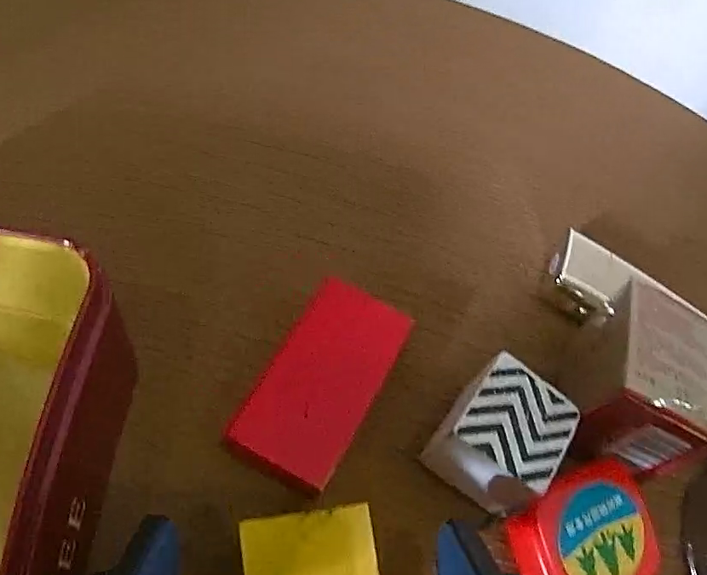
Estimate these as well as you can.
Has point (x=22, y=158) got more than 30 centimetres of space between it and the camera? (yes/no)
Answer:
no
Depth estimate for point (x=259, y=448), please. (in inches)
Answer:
Depth: 4.9 inches.
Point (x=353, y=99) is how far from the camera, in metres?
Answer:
About 0.223 metres.
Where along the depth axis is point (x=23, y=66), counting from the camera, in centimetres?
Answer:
Depth: 21.4 centimetres.
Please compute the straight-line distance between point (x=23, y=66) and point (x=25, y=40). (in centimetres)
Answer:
Estimated: 3.2 centimetres.
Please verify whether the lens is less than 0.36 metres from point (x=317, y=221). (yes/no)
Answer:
yes
